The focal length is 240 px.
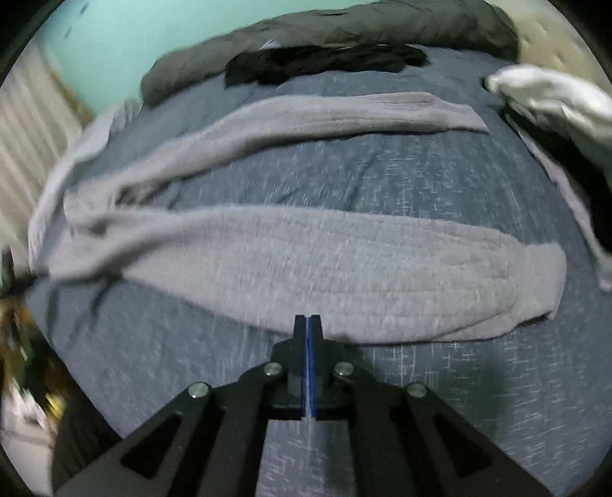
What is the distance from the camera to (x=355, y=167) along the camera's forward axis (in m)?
0.265

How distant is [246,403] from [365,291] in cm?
12.6

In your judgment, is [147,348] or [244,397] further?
[147,348]

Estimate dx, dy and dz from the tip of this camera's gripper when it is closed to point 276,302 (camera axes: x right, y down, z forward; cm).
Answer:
(-2.5, -0.6, 5.7)

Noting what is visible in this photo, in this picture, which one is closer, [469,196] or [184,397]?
[184,397]

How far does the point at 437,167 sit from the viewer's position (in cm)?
23.1

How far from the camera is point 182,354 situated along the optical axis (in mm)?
191

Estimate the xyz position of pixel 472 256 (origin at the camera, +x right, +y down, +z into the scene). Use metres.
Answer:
(0.138, -0.006, 0.160)

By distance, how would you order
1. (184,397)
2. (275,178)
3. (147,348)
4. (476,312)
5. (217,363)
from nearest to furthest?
(184,397)
(476,312)
(217,363)
(147,348)
(275,178)

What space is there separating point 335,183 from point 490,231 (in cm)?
17.6

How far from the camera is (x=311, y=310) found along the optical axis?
0.570 ft

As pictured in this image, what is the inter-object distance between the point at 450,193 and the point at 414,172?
0.162 feet

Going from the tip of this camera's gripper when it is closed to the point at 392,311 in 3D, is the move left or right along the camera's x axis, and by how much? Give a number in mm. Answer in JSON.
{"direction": "right", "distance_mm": 59}

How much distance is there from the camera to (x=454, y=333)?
0.138m

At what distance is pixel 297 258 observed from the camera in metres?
0.204

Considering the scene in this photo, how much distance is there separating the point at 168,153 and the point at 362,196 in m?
0.389

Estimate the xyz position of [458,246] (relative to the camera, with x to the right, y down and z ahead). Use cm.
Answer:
(12.9, -1.4, 16.9)

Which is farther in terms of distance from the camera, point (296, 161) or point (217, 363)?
point (296, 161)

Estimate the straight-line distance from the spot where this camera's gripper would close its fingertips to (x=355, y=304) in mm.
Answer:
50

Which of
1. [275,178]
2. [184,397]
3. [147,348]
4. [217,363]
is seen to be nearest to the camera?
[184,397]

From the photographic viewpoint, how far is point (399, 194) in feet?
0.745

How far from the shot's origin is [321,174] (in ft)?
0.896

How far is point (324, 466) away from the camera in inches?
4.63

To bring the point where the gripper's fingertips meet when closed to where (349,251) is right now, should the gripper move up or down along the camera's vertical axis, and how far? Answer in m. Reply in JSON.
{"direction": "up", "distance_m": 0.047}

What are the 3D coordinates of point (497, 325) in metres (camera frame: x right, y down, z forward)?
(0.141, 0.045, 0.126)

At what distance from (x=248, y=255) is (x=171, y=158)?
0.289 m

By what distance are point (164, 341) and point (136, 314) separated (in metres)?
0.072
